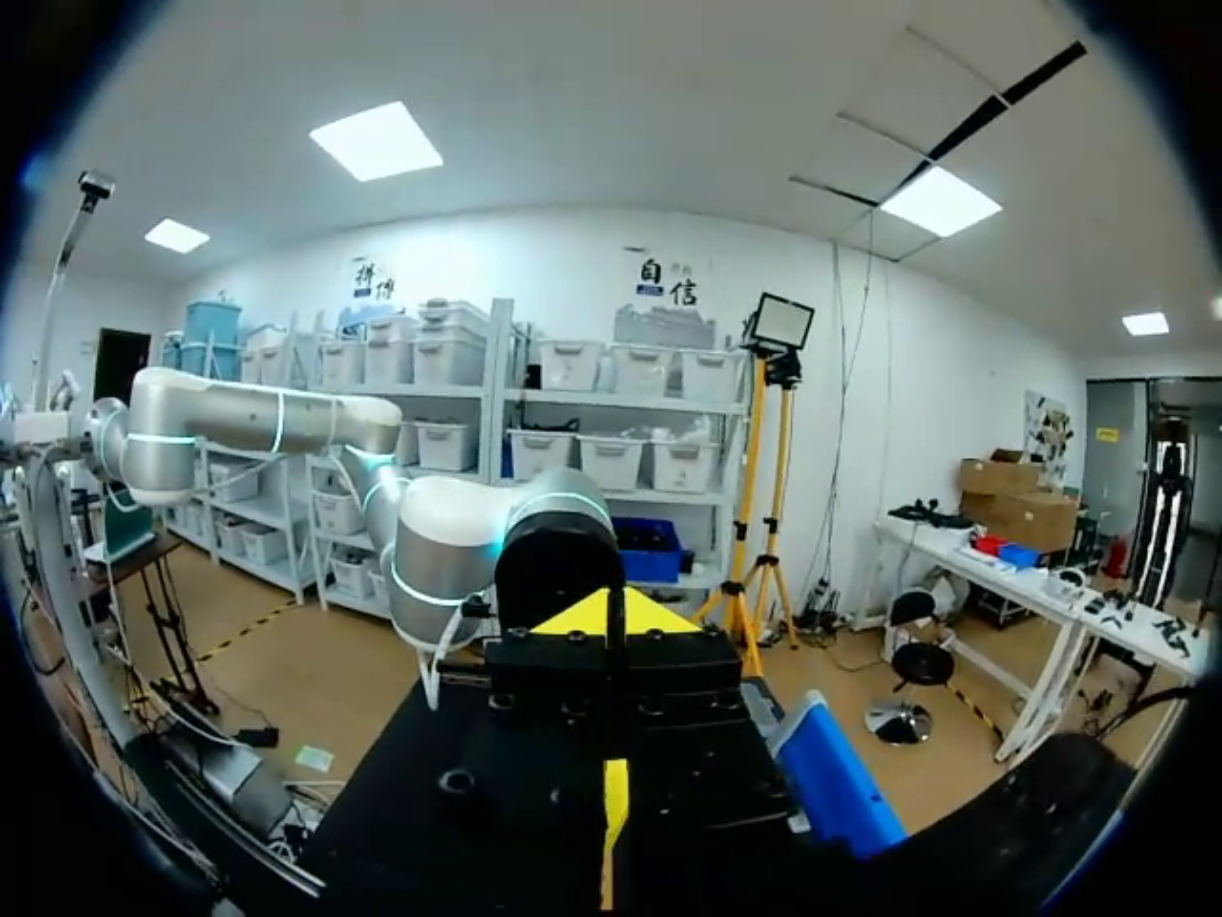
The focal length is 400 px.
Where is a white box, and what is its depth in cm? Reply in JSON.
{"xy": [541, 449], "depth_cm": 175.3}
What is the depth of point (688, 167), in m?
1.746
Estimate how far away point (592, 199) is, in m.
2.173
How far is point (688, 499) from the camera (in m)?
1.783
